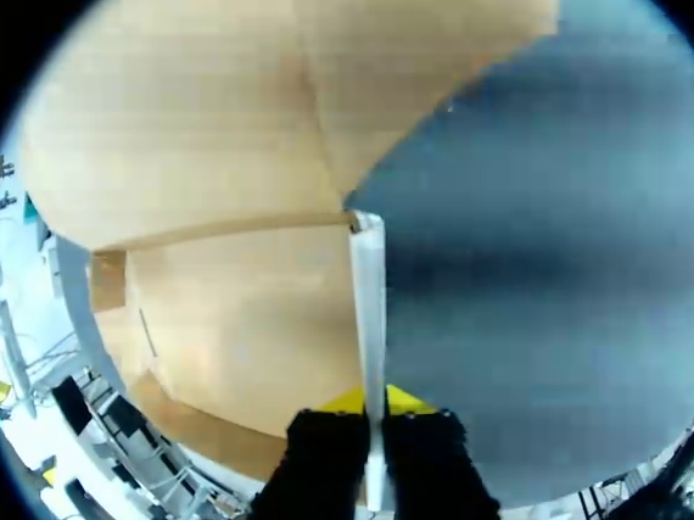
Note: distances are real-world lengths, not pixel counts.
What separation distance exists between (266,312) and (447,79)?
0.434 feet

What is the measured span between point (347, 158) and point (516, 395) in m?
0.138

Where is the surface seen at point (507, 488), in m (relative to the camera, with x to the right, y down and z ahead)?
(0.119, 0.173, 0.104)

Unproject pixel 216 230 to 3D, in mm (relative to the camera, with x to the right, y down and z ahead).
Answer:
(-64, -16, 112)

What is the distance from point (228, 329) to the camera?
0.404ft

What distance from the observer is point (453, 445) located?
0.055m

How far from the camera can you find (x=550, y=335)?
8.6cm

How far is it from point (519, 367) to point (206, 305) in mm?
165

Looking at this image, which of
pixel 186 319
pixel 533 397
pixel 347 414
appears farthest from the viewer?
pixel 186 319

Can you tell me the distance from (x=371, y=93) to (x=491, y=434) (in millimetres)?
184

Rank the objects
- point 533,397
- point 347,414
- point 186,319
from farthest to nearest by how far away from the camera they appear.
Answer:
point 186,319 → point 533,397 → point 347,414

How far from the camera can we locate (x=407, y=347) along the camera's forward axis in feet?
0.346

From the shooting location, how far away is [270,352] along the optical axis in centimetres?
11.8

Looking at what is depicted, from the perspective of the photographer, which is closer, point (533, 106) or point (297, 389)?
point (533, 106)

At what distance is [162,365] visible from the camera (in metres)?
0.158

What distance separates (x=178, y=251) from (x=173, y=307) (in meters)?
0.039

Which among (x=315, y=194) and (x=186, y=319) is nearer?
(x=315, y=194)

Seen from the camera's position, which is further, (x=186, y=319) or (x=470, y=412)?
(x=186, y=319)

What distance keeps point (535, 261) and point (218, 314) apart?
0.155 meters

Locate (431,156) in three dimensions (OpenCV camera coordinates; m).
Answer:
(0.032, -0.042, 0.091)

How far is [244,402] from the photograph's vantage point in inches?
5.31

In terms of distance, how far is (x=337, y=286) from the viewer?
0.338 feet

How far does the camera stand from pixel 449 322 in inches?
3.89
